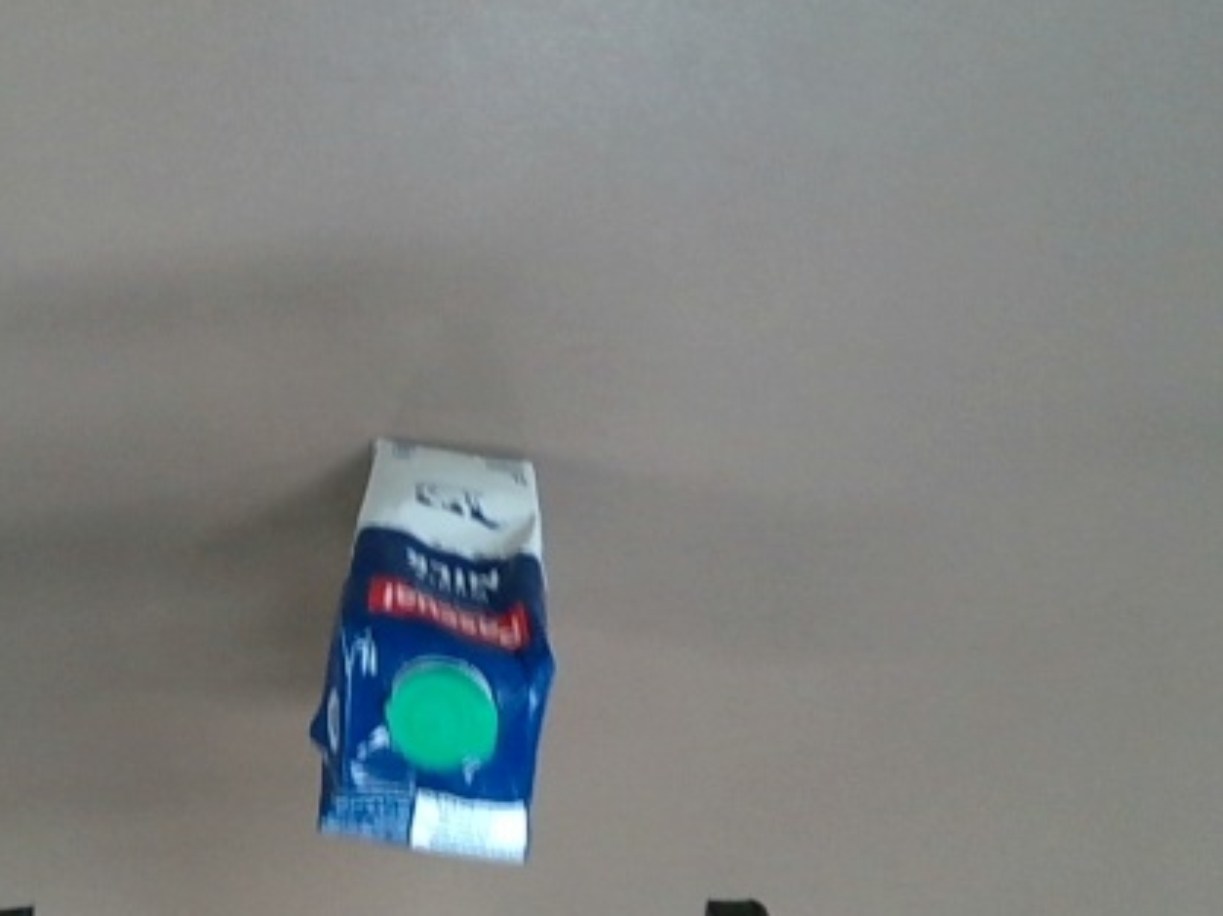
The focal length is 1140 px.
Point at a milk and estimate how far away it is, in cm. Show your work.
Location: (440, 671)
Edge pixels: (335, 635), (552, 665)
Apparent span = √((552 - 335)² + (665 - 635)²) = 219 px
Real span ≈ 7.0 cm
Distance = focal length · real span / apparent span = 1140 · 7.0 / 219 = 36.4 cm
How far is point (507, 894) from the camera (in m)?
0.62
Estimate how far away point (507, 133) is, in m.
0.49
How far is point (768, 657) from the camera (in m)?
0.57
